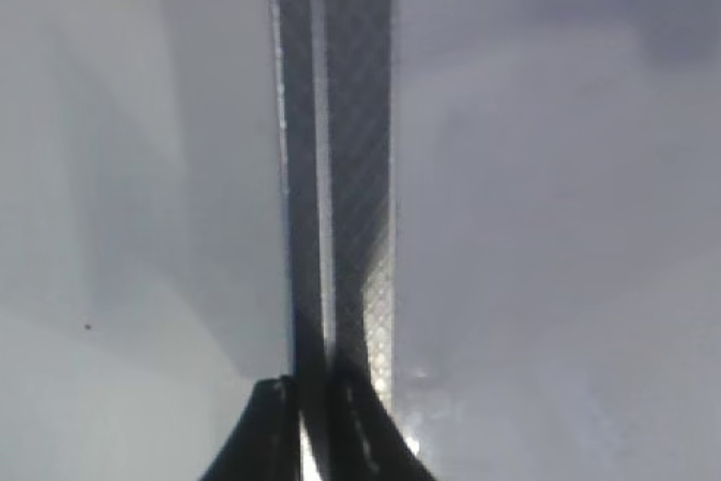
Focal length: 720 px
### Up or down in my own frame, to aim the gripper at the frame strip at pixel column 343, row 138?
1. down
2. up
2.

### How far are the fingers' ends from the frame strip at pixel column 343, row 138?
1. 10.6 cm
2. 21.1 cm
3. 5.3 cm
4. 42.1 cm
3.

